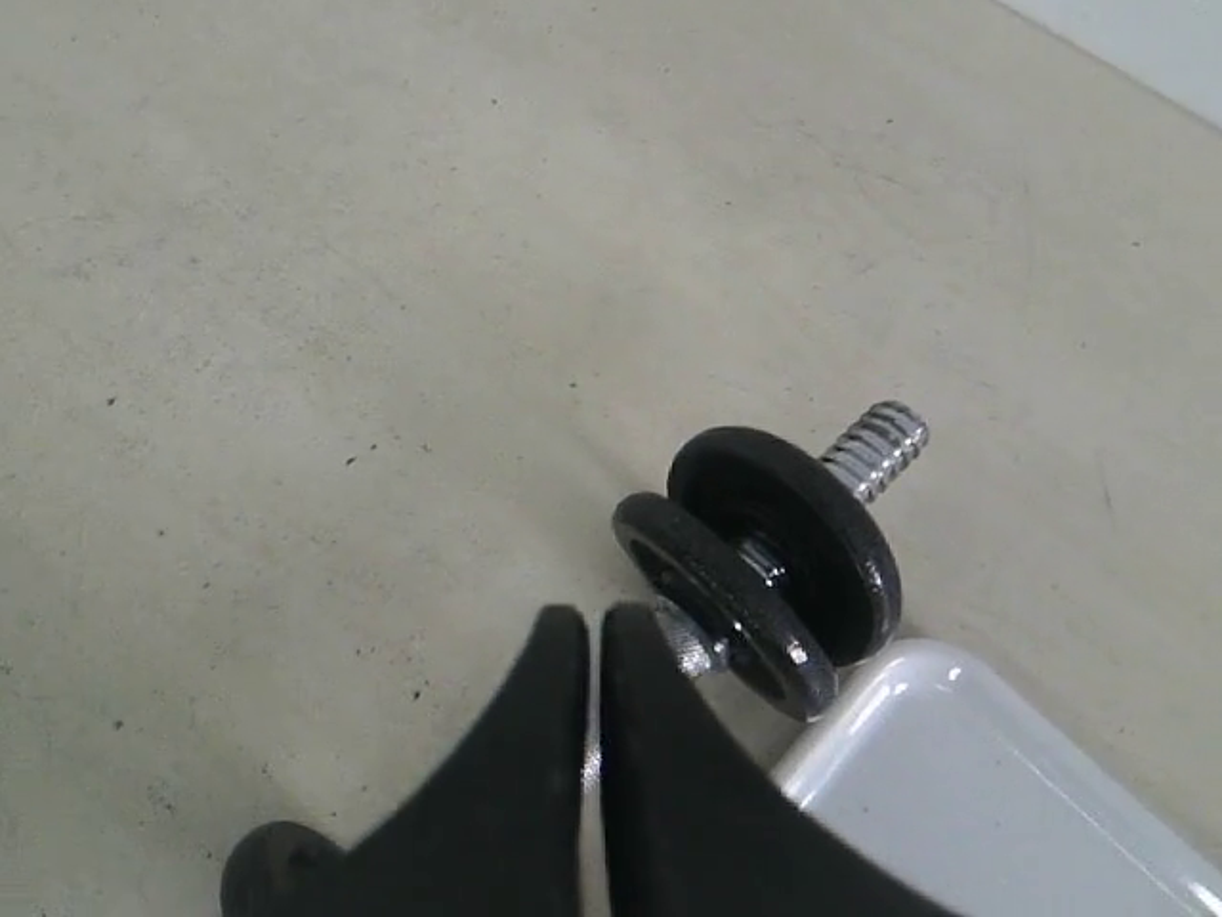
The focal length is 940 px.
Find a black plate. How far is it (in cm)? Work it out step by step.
Location: (739, 478)
Opposite edges: (701, 434), (894, 630)
Apparent span = √((894 − 701)² + (630 − 434)²) = 275 px
Real span ≈ 8.8 cm
Depth = focal length × real span / apparent span = 940 × 8.8 / 275 = 30.1 cm
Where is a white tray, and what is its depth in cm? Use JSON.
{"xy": [930, 765], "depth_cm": 34.3}
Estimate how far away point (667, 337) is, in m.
0.42
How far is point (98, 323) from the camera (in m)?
0.40
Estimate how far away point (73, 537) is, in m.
0.36
